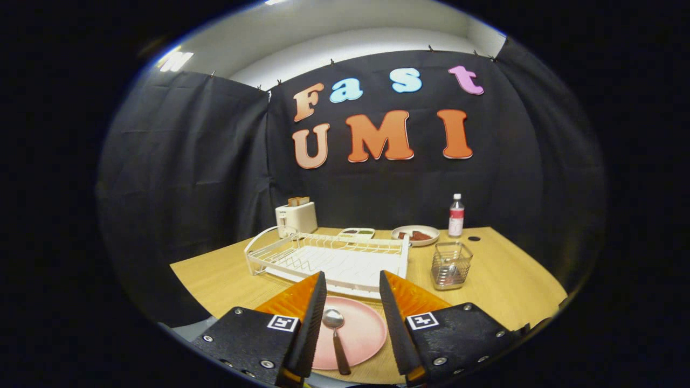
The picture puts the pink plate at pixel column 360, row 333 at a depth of 191 millimetres.
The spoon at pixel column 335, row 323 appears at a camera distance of 210 millimetres.
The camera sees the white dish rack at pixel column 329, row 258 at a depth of 499 millimetres.
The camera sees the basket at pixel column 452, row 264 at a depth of 268 millimetres.
